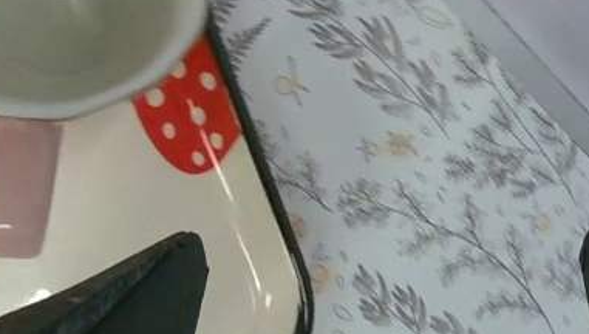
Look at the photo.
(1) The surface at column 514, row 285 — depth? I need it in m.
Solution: Looks like 0.346 metres.
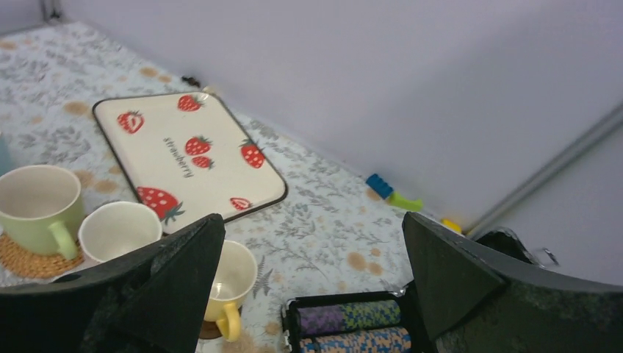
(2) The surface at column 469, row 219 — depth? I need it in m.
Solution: Looks like 0.789 metres.
